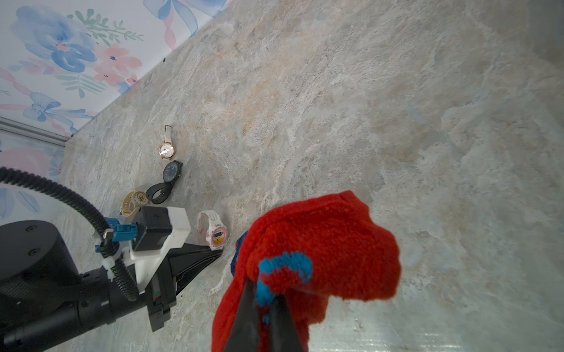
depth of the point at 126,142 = 19.9 in
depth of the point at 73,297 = 7.5 in
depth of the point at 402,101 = 9.2 in
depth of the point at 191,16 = 18.3 in
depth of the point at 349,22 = 11.2 in
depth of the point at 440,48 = 8.9 in
